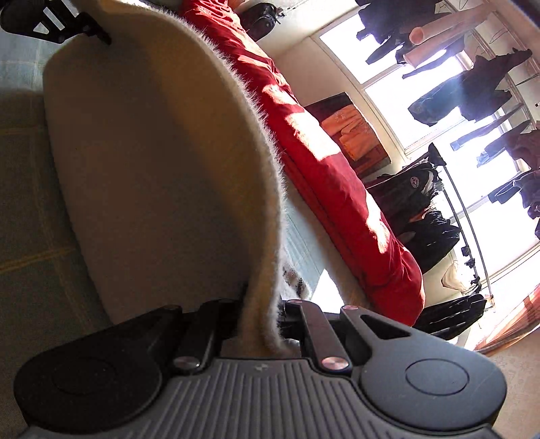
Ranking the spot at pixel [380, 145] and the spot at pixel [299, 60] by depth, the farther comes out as the spot at pixel [299, 60].
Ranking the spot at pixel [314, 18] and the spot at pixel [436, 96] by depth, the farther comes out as the spot at pixel [314, 18].
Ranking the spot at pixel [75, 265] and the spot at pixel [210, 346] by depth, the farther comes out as the spot at pixel [75, 265].
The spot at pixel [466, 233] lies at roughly 1.8 m from the camera.
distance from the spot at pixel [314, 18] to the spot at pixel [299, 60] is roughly 0.5 m
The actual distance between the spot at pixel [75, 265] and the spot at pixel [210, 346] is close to 0.2 m.
